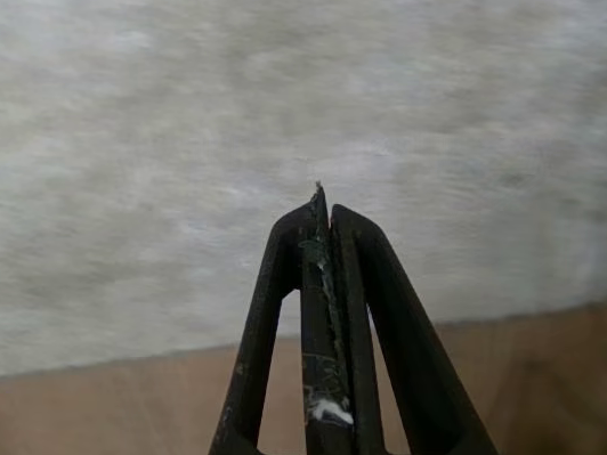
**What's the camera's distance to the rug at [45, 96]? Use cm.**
44.7 cm

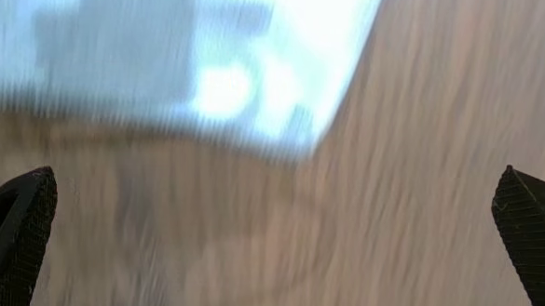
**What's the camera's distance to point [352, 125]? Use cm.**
31.8 cm

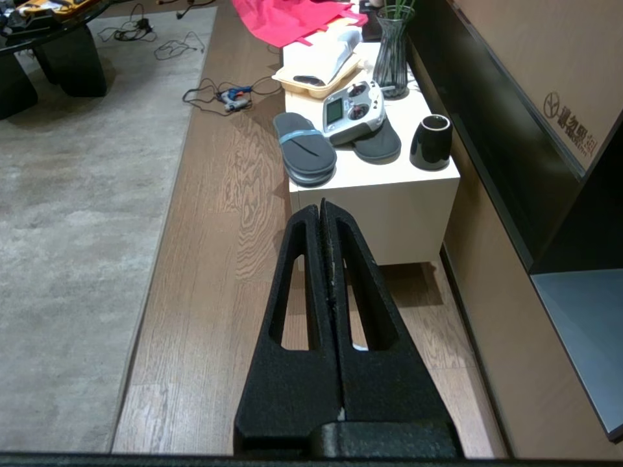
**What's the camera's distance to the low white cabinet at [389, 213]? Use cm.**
101.7 cm

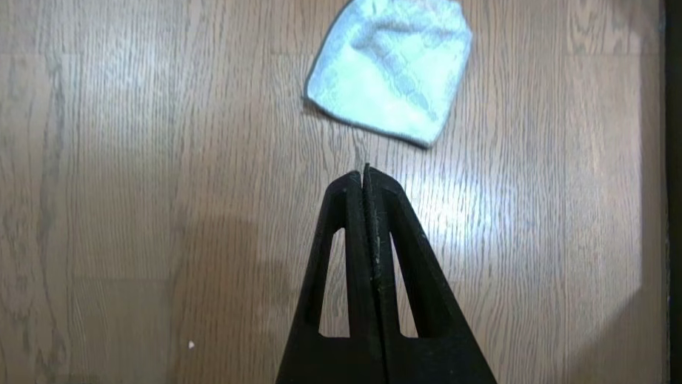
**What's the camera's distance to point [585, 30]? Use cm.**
64.0 cm

